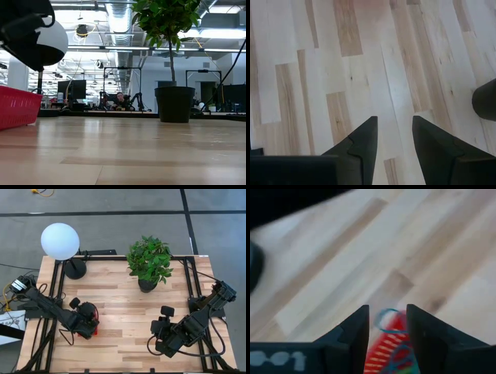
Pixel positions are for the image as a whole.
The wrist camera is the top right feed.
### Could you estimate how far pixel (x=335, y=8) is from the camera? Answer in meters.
Looks like 0.378 m.

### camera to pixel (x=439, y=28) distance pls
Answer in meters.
The camera is 0.412 m from pixel (x=439, y=28).

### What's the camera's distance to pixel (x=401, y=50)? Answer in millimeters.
Somewhere near 384 mm.

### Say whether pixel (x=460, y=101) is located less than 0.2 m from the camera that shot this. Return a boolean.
false

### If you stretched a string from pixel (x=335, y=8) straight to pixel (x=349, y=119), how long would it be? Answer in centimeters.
My estimate is 24.9 cm.

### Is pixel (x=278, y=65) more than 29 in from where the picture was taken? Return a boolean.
false

